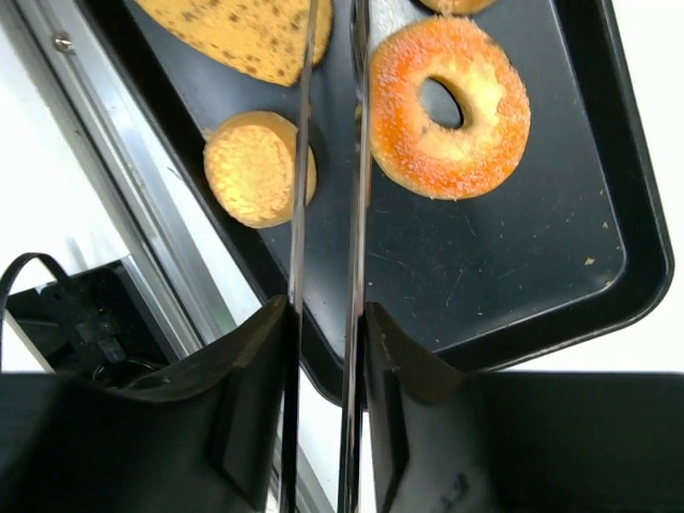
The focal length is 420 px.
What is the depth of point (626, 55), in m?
0.223
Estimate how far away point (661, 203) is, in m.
0.229
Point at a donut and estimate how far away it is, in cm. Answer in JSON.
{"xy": [440, 162], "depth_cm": 21.9}
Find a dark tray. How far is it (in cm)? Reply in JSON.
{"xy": [516, 273], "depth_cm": 27.5}
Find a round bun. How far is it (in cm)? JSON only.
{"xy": [250, 150], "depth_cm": 22.3}
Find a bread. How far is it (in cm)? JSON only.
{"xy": [254, 36], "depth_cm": 21.1}
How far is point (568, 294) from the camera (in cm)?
27.8
